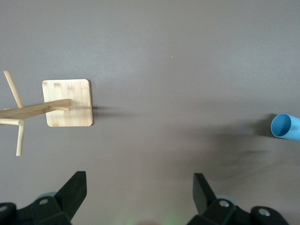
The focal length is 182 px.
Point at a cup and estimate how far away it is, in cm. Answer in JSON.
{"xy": [286, 127], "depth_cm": 58.2}
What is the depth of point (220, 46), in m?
0.57
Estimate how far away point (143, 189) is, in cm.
66.9
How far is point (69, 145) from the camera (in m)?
0.65
